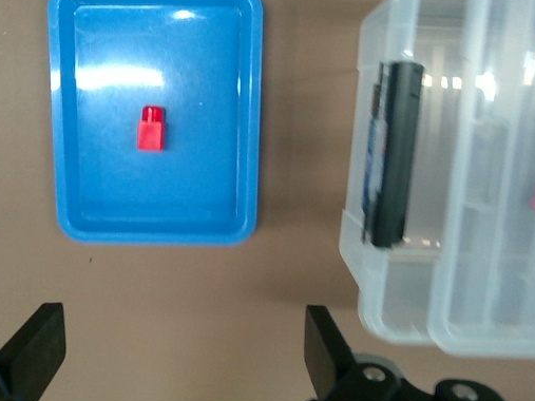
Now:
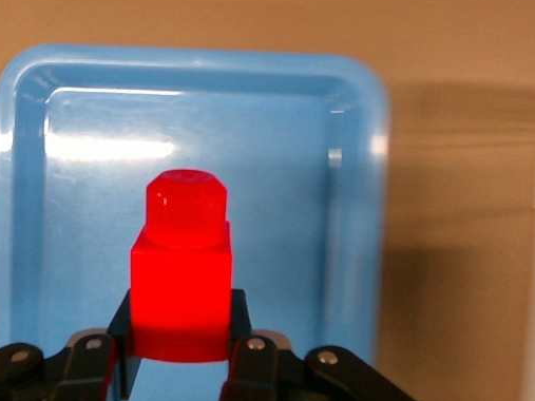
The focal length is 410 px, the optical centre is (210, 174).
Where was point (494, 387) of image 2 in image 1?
[334, 173]
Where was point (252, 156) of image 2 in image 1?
[194, 44]
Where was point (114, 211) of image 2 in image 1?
[117, 79]
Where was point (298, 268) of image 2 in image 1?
[223, 108]
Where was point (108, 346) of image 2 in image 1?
on the gripper
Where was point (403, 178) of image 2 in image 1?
[281, 54]
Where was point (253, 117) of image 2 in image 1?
[194, 21]
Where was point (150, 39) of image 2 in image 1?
out of view
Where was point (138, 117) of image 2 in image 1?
[128, 23]
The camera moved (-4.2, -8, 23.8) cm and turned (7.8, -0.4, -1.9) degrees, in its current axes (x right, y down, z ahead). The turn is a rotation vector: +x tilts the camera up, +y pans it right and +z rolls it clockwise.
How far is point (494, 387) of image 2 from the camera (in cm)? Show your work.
Match in image 1: (334, 173)
Lens distortion: small
With the camera's turn undone = (334, 173) rotated by (-7.8, 0.4, 1.9) degrees = (337, 233)
Parallax in x = 337 - 494 = -157 px
Pixels from centre = 337 - 210 = 127 px
Depth = (focal length * move right - pixels from centre * move ahead) / parallax = (410 * (-4.2) - 127 * 23.8) / (-157) = (-1722 - 3022.6) / (-157) = -4744.6 / (-157) = 30.2 cm
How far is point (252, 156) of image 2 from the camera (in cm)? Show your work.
Match in image 1: (194, 44)
Lens distortion: small
With the camera's turn undone = (194, 44) rotated by (-7.8, 0.4, 1.9) degrees = (201, 103)
Parallax in y = 103 - 156 = -53 px
Pixels from centre = 103 - 174 = -71 px
Depth = (focal length * move down - pixels from centre * move ahead) / parallax = (410 * (-8) - (-71) * 23.8) / (-53) = (-3280 - (-1689.8)) / (-53) = -1590.2 / (-53) = 30.0 cm
